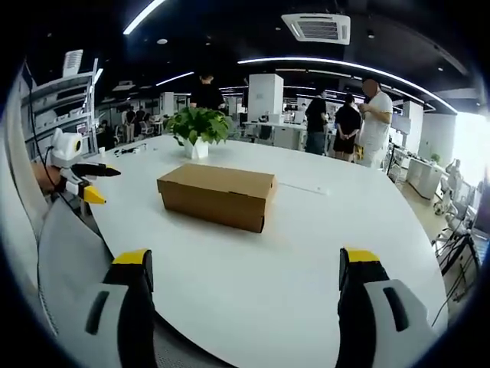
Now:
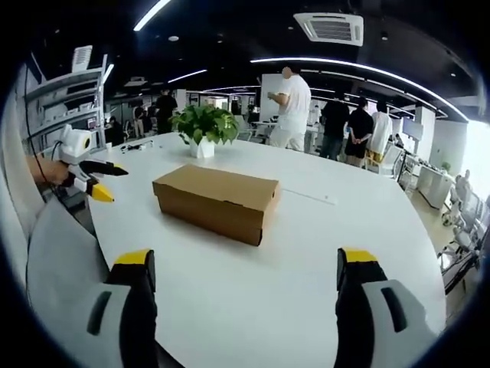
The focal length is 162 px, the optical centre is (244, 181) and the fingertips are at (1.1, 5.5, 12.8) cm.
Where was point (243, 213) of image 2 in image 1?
[247, 203]
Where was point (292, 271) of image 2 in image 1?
[294, 254]
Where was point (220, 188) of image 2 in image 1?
[224, 182]
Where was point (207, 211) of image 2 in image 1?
[212, 204]
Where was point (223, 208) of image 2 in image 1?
[227, 200]
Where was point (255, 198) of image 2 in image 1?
[256, 189]
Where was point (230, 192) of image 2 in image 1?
[233, 185]
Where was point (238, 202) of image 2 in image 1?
[242, 192]
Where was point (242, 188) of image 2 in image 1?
[243, 181]
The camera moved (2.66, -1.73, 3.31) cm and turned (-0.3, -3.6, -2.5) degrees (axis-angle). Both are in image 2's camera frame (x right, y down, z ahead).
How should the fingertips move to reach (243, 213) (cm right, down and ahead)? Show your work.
Same point in image 1: (247, 203)
Lens distortion: small
With the camera's turn undone = (247, 203) rotated by (0.3, 3.6, 2.5) degrees = (256, 203)
Parallax in x = 256 - 243 = 13 px
Pixels from centre = 256 - 244 = 12 px
Depth = (focal length * move right - pixels from centre * move ahead) / parallax = (162 * 2.66 - 12 * 3.31) / 13 = (430.92 - 39.72) / 13 = 391.2 / 13 = 30.1 cm
Right of the camera: about -0.2 cm
Down from the camera: about 6.2 cm
Offset = (right, down, depth) - fingertips = (-0.2, 6.2, 30.1) - (1.1, 5.5, 12.8) = (-1.3, 0.7, 17.3) cm
If I closed now, would that point be between the fingertips? no
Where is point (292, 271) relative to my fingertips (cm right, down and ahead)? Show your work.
Same point in image 1: (294, 254)
Lens distortion: too large to triangulate
Estimated depth: about 26.4 cm
Right of the camera: about 9.0 cm
Down from the camera: about 17.3 cm
Offset = (right, down, depth) - fingertips = (9.0, 17.3, 26.4) - (1.1, 5.5, 12.8) = (7.9, 11.8, 13.6) cm
If I closed now, would that point be between the fingertips? no
